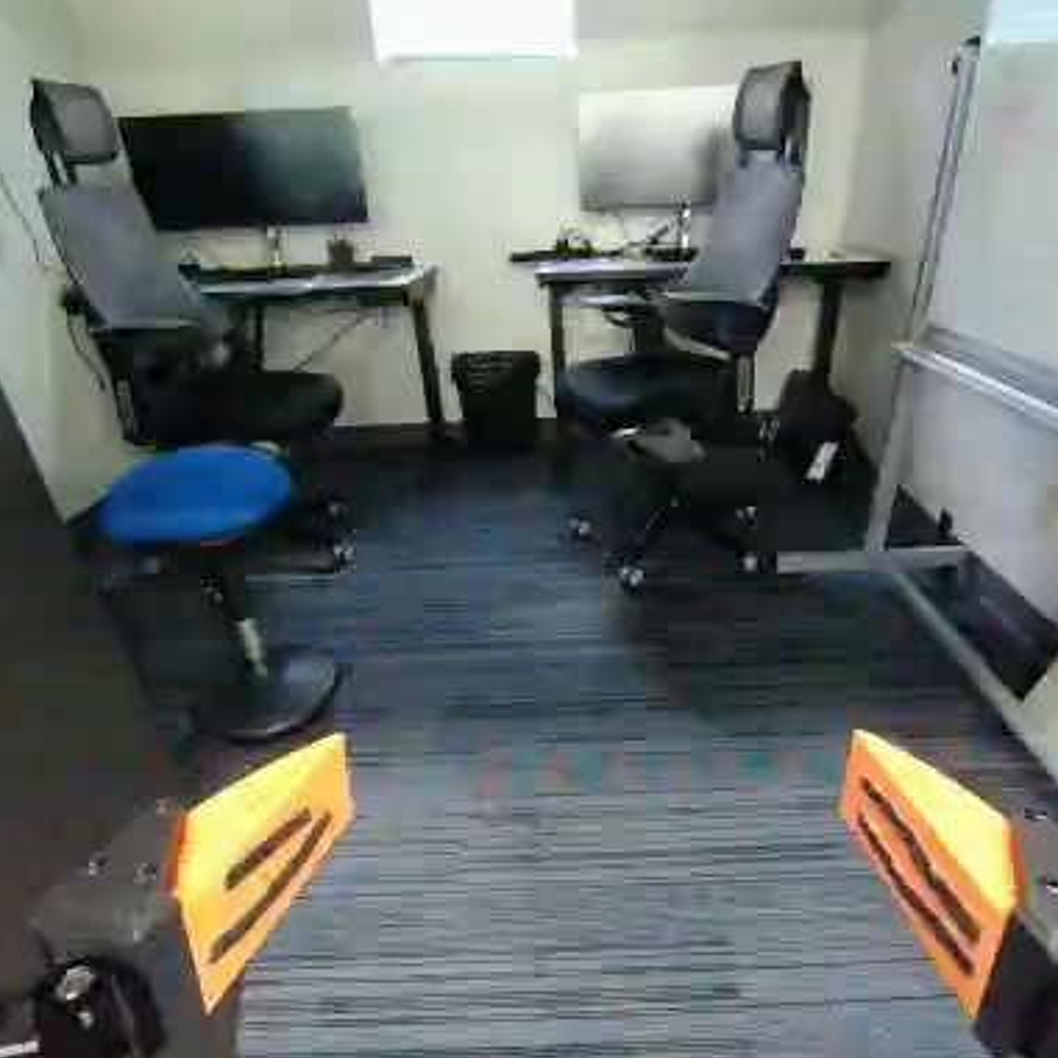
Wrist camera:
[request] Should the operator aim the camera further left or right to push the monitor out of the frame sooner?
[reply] Right.
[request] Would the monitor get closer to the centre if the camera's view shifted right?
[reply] No.
